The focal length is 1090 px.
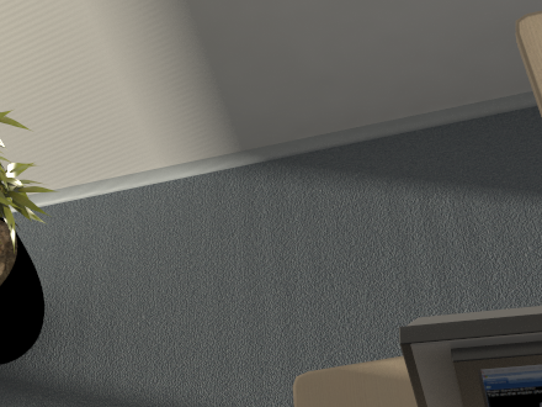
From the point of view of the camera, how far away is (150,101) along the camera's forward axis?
3.01 metres

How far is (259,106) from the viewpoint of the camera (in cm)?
305

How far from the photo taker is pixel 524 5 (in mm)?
2838

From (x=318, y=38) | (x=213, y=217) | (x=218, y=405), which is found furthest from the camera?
(x=213, y=217)

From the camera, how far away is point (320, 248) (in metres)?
2.92

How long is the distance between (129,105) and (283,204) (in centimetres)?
51

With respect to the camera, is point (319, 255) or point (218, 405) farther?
point (319, 255)

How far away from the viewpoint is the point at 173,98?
301 cm

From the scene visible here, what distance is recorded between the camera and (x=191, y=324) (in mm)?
2859

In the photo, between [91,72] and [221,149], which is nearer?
[91,72]

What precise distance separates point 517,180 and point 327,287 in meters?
0.58

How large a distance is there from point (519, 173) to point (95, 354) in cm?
120

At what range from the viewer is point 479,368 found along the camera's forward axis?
3.69ft

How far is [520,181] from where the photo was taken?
291 cm

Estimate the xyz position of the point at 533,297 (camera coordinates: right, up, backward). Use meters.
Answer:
(0.62, -0.22, -2.68)

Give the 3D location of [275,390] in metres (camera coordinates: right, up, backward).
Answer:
(0.01, -0.44, -2.68)

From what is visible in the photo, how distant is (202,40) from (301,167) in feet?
1.63

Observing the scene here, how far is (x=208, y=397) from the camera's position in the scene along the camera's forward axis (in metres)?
2.71

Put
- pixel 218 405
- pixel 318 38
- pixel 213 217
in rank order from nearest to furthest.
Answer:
pixel 218 405, pixel 318 38, pixel 213 217

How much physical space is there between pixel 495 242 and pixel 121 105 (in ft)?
3.49

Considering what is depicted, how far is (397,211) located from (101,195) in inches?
35.0

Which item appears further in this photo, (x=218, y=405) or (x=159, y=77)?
(x=159, y=77)

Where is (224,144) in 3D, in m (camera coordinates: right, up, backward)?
(-0.13, 0.17, -3.16)
